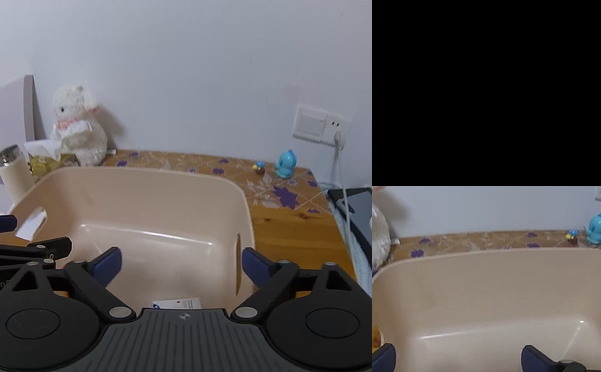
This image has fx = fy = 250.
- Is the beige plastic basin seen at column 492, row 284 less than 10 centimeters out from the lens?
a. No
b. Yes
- a. No
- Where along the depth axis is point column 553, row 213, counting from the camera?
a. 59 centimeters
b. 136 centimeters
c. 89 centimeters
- a. 59 centimeters
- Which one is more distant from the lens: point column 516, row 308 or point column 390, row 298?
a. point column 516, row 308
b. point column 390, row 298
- a. point column 516, row 308
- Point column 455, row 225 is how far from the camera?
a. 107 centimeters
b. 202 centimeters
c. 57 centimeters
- c. 57 centimeters
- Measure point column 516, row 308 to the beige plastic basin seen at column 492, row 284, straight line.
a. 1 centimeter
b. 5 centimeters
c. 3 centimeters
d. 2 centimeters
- b. 5 centimeters
